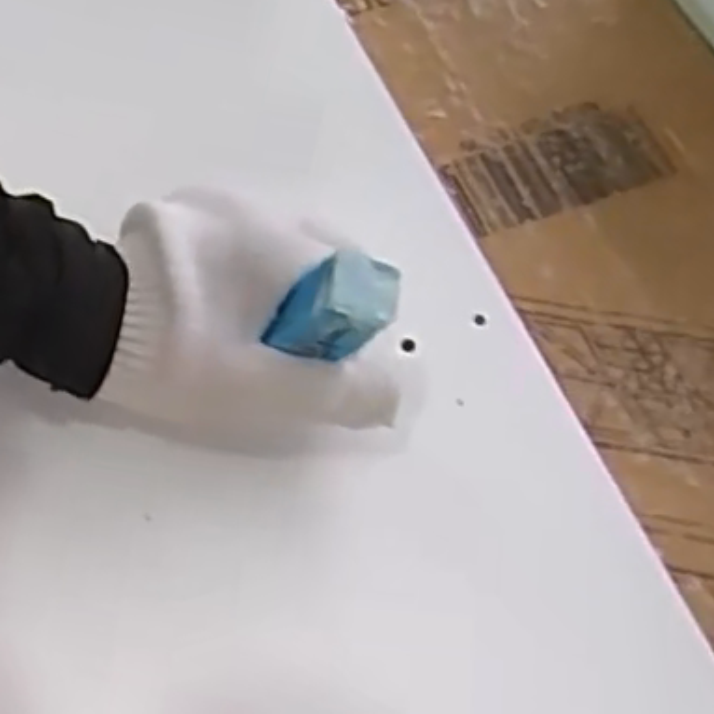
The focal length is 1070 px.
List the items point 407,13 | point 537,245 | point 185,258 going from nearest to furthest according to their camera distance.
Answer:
point 185,258 < point 537,245 < point 407,13

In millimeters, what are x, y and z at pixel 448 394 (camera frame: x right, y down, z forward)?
(34, 14, 422)

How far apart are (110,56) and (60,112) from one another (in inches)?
1.66

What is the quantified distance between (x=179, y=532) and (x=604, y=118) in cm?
26.8

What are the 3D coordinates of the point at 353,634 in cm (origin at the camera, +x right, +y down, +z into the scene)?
(-0.2, 9.7, 39.0)

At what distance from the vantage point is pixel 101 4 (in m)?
0.547

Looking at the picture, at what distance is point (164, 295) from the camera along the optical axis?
37.5 centimetres

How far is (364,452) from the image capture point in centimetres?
40.9

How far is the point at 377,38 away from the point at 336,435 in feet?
0.702

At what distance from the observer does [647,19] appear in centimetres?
52.3

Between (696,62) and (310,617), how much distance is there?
0.315 metres

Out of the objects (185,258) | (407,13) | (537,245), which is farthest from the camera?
(407,13)

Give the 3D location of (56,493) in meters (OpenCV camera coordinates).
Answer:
(-0.114, 0.052, 0.402)

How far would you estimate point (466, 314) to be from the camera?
17.22 inches

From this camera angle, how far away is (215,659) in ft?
1.266

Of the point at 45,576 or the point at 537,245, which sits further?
the point at 537,245

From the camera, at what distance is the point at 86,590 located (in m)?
0.393

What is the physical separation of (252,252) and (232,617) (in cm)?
13.1

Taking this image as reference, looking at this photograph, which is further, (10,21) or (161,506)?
(10,21)

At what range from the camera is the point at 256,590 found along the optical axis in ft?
1.294

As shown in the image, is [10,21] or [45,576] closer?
[45,576]

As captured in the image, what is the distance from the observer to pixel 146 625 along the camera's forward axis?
389 mm

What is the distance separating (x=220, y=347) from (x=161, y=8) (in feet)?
0.840
